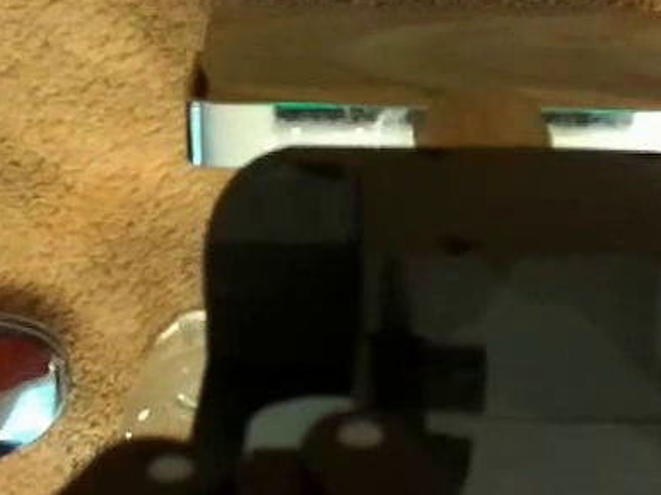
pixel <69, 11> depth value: 32.7cm
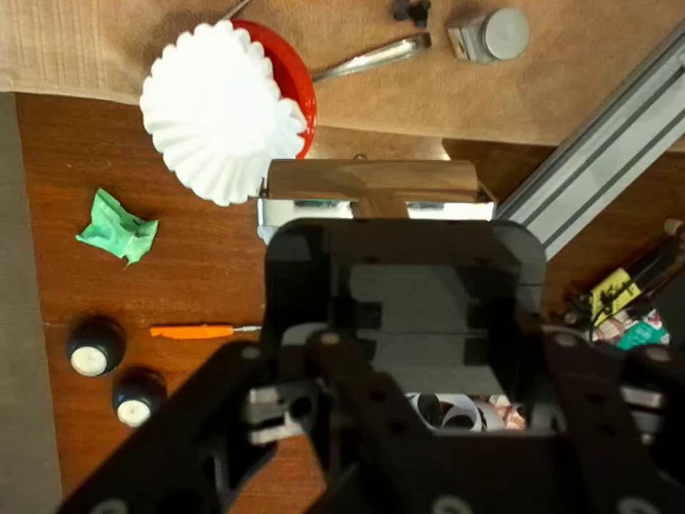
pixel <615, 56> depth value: 59.3cm
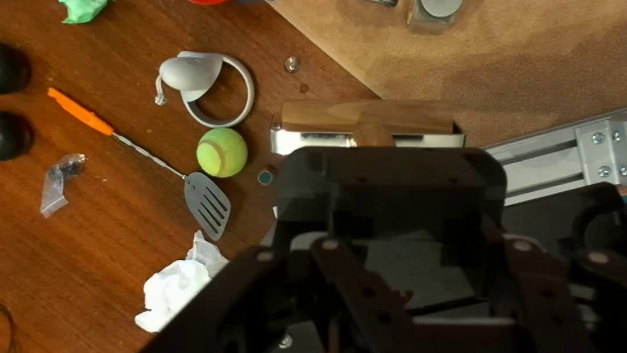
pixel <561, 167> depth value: 49.7cm
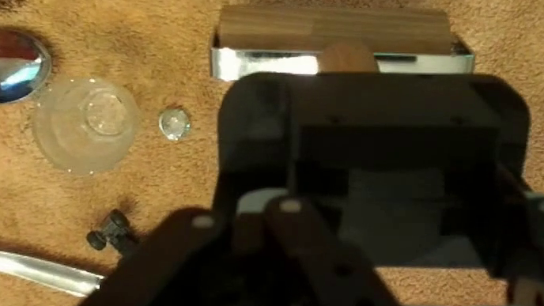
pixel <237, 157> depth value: 16.6cm
